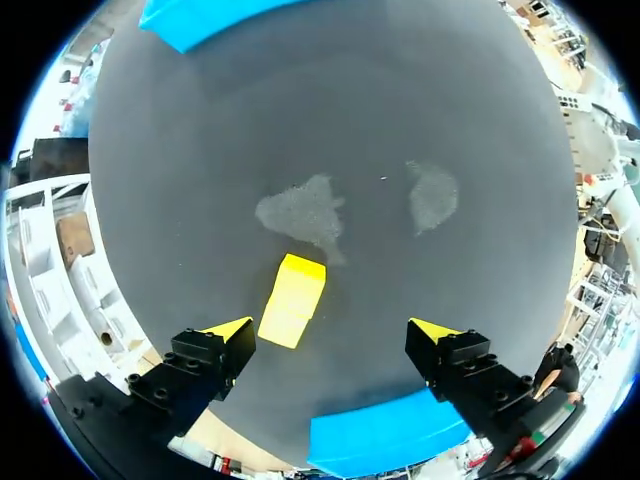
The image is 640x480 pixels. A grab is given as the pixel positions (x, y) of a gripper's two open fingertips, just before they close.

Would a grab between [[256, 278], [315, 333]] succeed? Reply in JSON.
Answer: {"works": true}

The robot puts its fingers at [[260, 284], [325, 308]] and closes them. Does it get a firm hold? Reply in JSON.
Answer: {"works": true}

